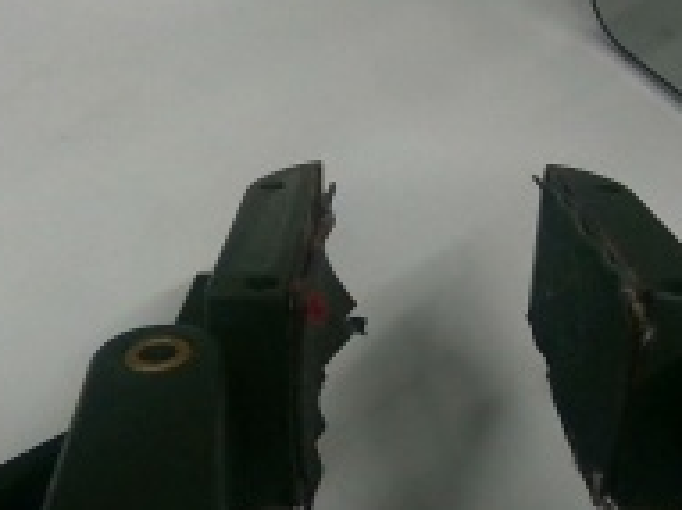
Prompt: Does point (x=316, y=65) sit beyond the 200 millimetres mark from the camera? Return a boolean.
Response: false

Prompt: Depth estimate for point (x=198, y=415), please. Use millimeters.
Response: 64 millimetres from the camera.

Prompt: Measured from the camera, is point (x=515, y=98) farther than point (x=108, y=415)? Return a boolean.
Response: true

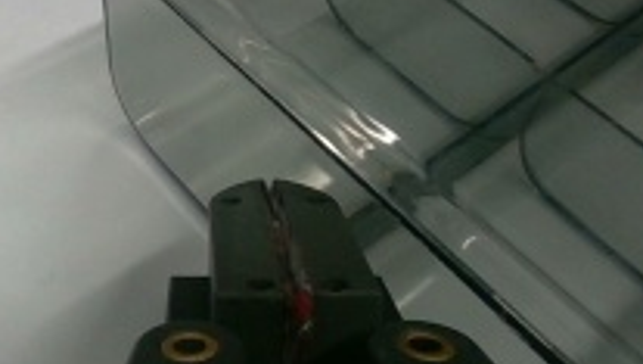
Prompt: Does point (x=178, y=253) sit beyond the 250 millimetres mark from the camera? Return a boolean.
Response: false

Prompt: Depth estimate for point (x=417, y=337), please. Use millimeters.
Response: 76 millimetres from the camera.

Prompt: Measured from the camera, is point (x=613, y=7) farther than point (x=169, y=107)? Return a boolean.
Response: true

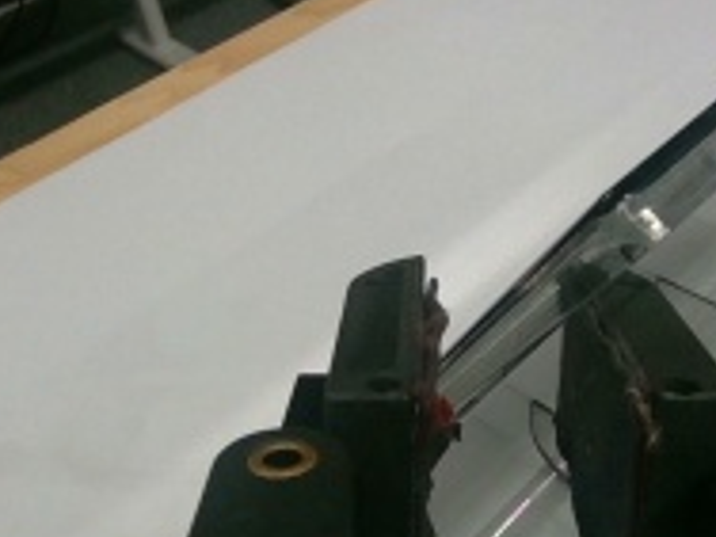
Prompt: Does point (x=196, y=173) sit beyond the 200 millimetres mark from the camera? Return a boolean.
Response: true

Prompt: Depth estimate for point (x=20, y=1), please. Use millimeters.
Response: 2047 millimetres from the camera.

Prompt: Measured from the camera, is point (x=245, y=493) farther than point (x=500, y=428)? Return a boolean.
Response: false

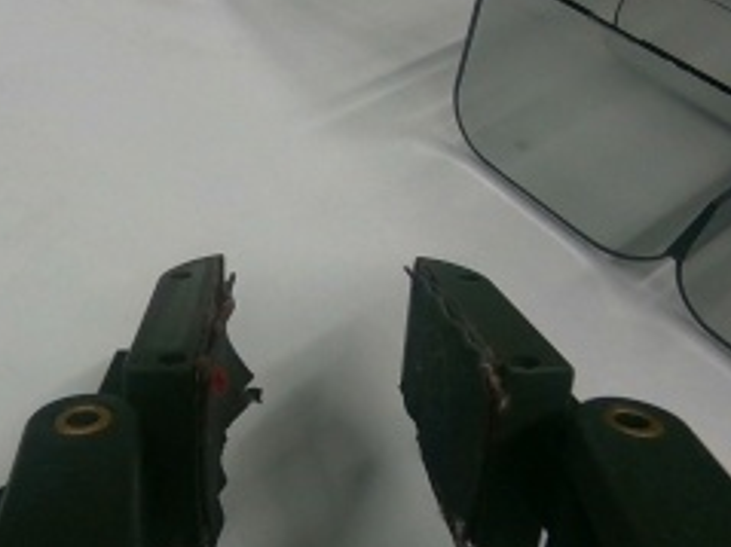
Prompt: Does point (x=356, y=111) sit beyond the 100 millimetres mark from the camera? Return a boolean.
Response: true

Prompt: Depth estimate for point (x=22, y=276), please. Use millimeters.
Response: 130 millimetres from the camera.

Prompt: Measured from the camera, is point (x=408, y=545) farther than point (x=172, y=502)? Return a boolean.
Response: true

